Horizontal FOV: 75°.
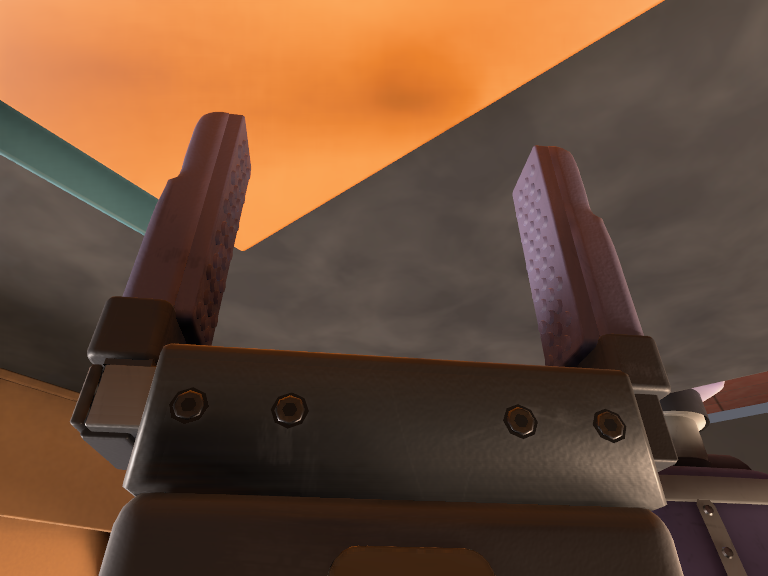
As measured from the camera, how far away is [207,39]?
125mm

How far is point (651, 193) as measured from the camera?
228 millimetres

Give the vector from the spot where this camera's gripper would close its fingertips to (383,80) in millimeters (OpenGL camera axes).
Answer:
(-1, 22, -7)

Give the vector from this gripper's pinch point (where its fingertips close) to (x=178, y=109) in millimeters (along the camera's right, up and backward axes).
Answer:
(-59, 17, -15)

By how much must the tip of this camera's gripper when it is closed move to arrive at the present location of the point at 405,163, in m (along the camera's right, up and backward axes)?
(0.008, 0.020, -0.089)

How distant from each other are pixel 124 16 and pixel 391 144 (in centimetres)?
7.5

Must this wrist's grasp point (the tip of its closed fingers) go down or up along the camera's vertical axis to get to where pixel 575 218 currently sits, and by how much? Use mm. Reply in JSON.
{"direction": "down", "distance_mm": 18}

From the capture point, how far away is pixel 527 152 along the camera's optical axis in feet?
0.688

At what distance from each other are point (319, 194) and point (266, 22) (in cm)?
5.8

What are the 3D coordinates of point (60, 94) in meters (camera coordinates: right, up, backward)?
(-0.089, 0.053, -0.138)

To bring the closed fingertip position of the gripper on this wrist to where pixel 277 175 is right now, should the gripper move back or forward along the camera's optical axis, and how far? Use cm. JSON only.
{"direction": "forward", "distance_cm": 3.5}

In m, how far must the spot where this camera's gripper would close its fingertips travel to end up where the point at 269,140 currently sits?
0.044

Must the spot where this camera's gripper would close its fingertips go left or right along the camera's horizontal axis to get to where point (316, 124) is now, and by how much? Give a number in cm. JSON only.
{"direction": "left", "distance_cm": 2.1}

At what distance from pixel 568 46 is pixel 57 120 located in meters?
0.142

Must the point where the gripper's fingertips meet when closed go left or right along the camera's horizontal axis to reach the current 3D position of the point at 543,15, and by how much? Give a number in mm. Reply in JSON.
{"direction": "right", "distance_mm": 37}

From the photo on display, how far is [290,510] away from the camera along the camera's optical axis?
5.9 centimetres

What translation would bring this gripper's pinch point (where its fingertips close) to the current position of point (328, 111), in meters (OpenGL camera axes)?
(-0.017, 0.017, -0.015)

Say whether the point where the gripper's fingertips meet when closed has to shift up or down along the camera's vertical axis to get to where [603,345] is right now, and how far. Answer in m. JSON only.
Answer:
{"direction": "down", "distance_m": 0.043}

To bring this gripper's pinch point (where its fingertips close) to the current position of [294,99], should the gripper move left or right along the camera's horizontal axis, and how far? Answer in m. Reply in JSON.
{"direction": "left", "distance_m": 0.026}

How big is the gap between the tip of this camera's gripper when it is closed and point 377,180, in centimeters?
9.8
